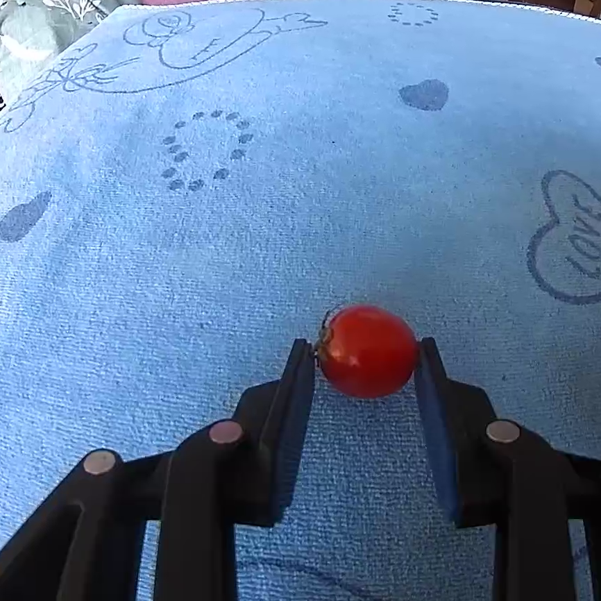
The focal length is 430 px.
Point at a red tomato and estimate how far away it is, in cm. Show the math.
Location: (366, 348)
Edge pixels: (316, 351), (417, 351)
Size in the image = 417 − 316 = 101 px
Real size ≈ 2.7 cm
Depth = focal length × real size / size in the image = 430 × 2.7 / 101 = 11.5 cm
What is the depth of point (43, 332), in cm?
13.1
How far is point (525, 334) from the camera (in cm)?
14.6
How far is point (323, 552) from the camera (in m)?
0.10
